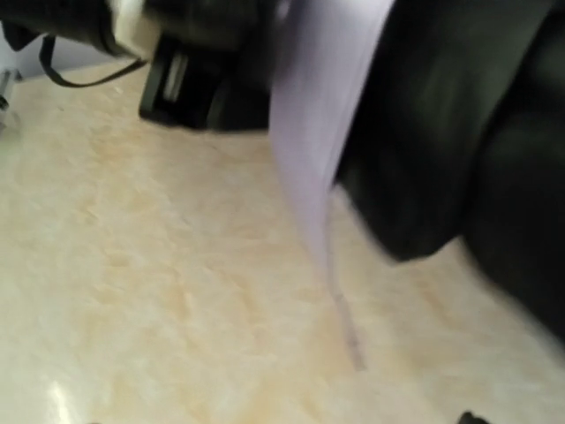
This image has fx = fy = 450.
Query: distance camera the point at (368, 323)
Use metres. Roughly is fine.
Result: 0.33
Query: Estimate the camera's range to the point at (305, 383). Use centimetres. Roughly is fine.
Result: 30
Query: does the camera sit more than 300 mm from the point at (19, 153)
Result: Yes.
